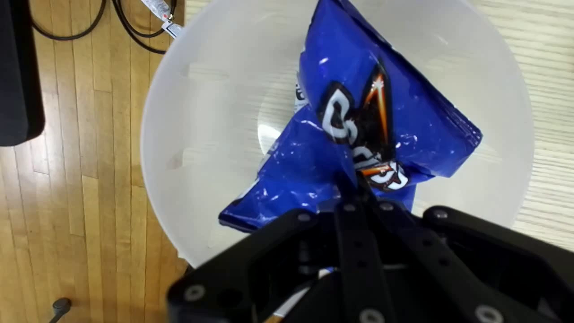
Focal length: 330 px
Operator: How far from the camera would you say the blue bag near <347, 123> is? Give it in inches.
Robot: Approximately 5.5 in.
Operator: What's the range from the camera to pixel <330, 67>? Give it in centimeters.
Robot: Approximately 13.6 cm.
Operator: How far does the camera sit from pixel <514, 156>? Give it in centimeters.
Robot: Approximately 18.7 cm.
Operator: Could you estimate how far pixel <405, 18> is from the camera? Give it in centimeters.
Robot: Approximately 22.1 cm.
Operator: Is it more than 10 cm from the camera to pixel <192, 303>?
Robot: No.
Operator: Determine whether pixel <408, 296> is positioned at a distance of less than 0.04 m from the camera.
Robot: No.
